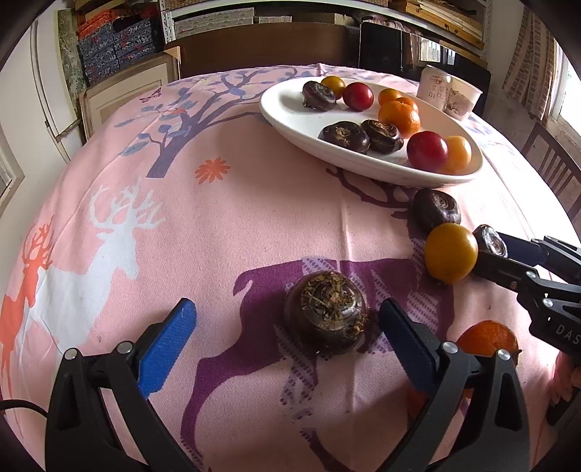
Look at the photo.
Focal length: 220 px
For this image, determine the depth of point column 189, row 85.
A) 0.355m
B) 0.579m
C) 0.944m
A
camera to point column 105, row 217 distance pls
A) 0.040m
B) 0.077m
C) 0.147m
C
Quick one: point column 311, row 71 or point column 438, row 286, which is farther out from the camera?
A) point column 438, row 286
B) point column 311, row 71
B
which one closer to camera, point column 239, row 393 or point column 429, row 128?
A) point column 239, row 393
B) point column 429, row 128
A
